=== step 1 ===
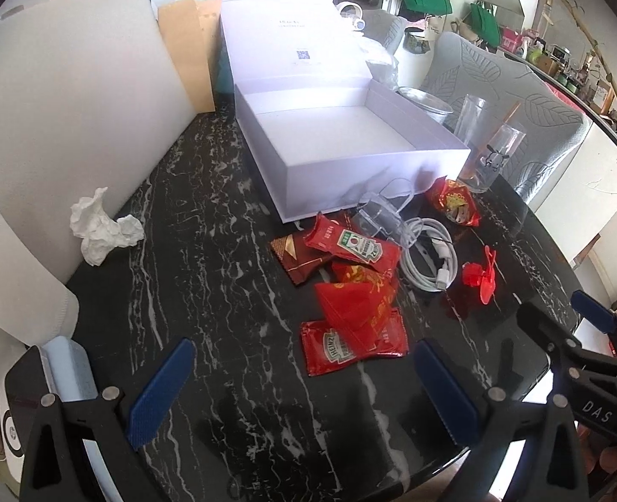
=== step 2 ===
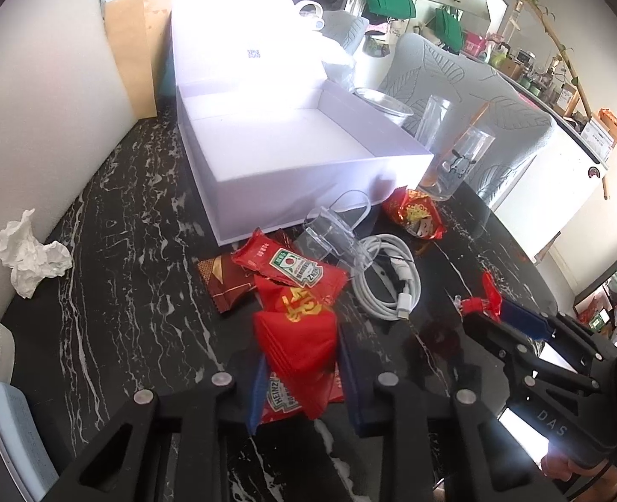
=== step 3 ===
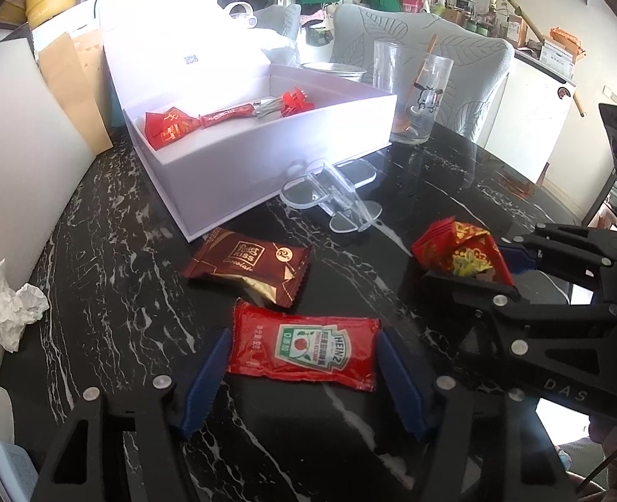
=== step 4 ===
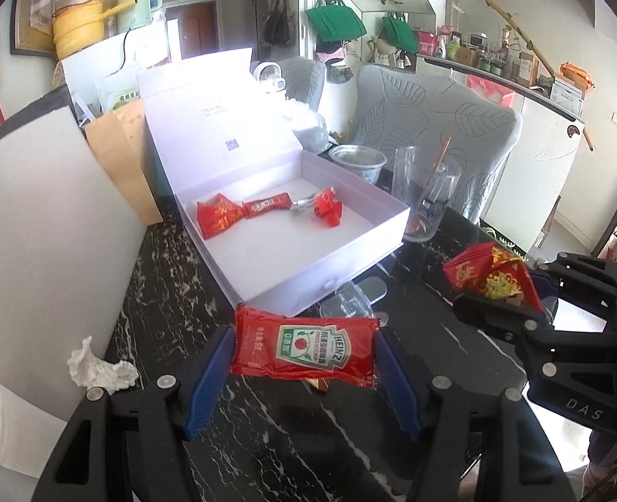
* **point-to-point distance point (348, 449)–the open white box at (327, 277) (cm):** 16
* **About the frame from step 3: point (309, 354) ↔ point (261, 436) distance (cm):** 4
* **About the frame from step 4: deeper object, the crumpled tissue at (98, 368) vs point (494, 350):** point (494, 350)
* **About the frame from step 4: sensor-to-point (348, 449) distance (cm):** 17
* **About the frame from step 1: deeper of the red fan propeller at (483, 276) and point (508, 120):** point (508, 120)
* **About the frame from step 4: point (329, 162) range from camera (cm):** 39
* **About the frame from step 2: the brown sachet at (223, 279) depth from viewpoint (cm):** 17
